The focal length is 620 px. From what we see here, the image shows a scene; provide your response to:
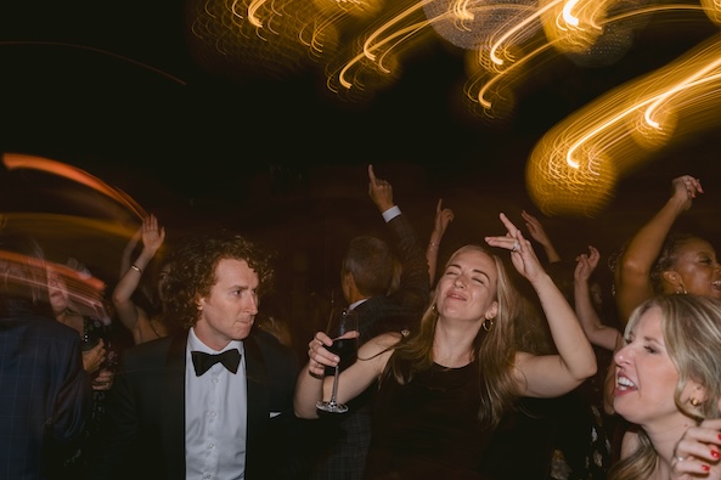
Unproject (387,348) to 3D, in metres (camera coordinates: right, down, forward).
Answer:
(0.12, 0.48, 2.75)

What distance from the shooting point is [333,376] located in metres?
2.54

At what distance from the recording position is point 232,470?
2576 mm

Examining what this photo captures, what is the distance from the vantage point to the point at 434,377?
262 cm

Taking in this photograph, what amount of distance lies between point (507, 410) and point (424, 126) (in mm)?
6052

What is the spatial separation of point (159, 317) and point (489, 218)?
4756 mm

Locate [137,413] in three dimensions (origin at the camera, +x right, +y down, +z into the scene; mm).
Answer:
(-905, 707, 2520)

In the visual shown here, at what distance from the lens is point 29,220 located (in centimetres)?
1026

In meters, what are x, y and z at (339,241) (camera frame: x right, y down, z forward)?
(-0.30, 0.02, 9.06)

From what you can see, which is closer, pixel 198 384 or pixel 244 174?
pixel 198 384

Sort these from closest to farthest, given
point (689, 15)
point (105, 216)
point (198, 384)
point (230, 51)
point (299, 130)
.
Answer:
point (198, 384)
point (689, 15)
point (230, 51)
point (299, 130)
point (105, 216)

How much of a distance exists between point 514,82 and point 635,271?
4.06 meters

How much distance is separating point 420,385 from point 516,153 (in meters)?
5.61

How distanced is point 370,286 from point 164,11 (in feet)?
13.4

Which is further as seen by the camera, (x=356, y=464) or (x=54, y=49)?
(x=54, y=49)

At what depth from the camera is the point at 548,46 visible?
5.98m

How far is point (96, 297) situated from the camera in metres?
5.19

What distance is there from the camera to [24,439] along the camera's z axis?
249cm

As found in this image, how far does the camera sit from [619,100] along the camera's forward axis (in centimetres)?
632

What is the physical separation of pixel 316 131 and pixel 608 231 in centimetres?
401

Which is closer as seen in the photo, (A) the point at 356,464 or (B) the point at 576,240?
(A) the point at 356,464

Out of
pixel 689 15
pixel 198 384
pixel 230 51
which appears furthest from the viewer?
pixel 230 51

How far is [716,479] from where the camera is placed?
5.64ft
